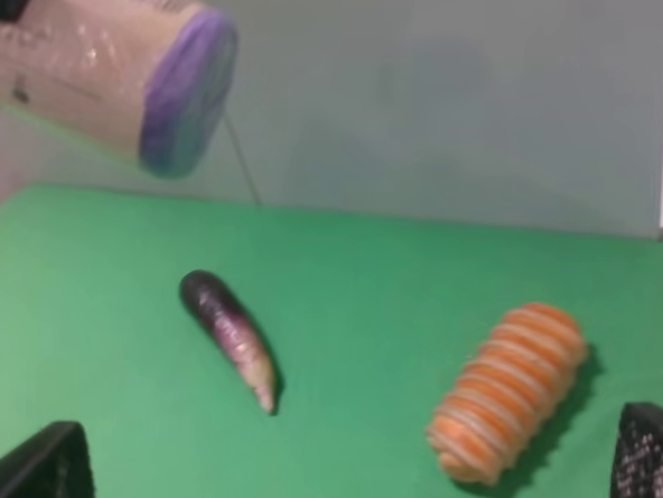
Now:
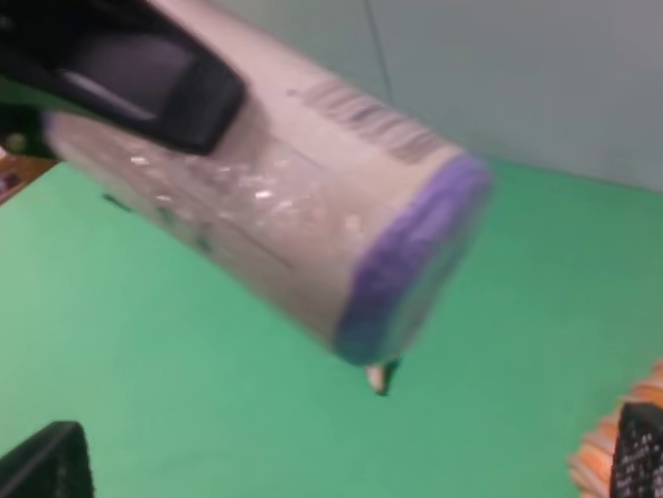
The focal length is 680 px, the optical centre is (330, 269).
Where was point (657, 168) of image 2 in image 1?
[463, 201]
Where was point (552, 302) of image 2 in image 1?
[400, 316]
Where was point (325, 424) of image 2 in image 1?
[226, 449]
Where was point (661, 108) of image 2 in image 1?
[456, 154]
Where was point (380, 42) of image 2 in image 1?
[228, 122]
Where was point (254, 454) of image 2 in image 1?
[166, 488]
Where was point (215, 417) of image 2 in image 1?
[124, 465]
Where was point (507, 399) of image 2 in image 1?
[376, 398]
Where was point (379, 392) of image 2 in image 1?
[269, 413]
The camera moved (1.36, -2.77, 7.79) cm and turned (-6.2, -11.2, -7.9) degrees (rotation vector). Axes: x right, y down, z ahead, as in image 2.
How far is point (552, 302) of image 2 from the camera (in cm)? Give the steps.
Same point in image 1: (400, 316)
Lens distortion: small
Corrected for the turn = (400, 316) rotated by (6.2, 11.2, 7.9) degrees = (536, 262)
Shift in y = 262 − 302 = -40 px
Pixels from centre = 262 − 269 = -7 px
Depth = (focal length × move down − pixels from centre × move ahead) ÷ shift = (680 × (-2.77) − (-7) × 7.79) ÷ (-40) = (-1883.6 − (-54.53)) ÷ (-40) = -1829.07 ÷ (-40) = 45.7 cm
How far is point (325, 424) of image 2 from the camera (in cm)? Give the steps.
Same point in image 1: (226, 449)
Lens distortion: small
Corrected for the turn = (226, 449) rotated by (6.2, 11.2, 7.9) degrees = (342, 364)
Shift in y = 364 − 424 = -60 px
Pixels from centre = 364 − 269 = 95 px
Depth = (focal length × move down − pixels from centre × move ahead) ÷ shift = (680 × (-2.77) − 95 × 7.79) ÷ (-60) = (-1883.6 − 740.05) ÷ (-60) = -2623.65 ÷ (-60) = 43.7 cm
